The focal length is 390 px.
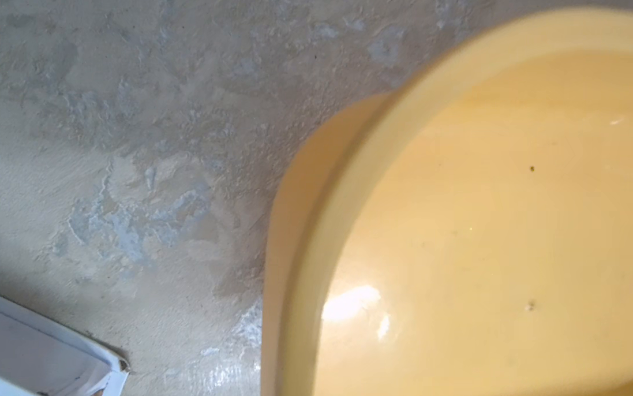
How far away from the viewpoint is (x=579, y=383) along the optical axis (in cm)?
18.1

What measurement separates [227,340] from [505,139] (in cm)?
14.5

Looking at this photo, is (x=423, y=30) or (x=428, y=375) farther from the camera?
(x=423, y=30)

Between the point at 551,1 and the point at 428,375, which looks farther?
the point at 551,1

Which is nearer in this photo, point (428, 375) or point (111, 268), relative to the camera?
point (428, 375)

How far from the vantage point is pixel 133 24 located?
16.6cm

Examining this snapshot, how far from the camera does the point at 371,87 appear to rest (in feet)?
0.576

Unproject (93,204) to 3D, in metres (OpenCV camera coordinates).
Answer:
(-0.103, 0.003, 0.172)

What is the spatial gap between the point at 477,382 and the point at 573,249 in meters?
0.065

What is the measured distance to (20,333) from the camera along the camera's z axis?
16.6 cm

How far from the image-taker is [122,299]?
17.9cm

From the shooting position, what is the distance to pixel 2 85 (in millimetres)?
164

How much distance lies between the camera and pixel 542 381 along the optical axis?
175 mm

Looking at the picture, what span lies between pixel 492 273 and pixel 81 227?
18.0 cm

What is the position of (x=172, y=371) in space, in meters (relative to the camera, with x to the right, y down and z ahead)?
(-0.073, 0.082, 0.185)

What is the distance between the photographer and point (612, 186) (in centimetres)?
16.6

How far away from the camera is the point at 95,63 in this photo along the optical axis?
0.545 feet

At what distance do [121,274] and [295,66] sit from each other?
121 millimetres

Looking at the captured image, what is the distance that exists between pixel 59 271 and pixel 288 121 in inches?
4.97

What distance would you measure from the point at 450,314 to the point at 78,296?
0.168 metres

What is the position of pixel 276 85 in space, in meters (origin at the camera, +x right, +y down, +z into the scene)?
(-0.018, -0.045, 0.173)
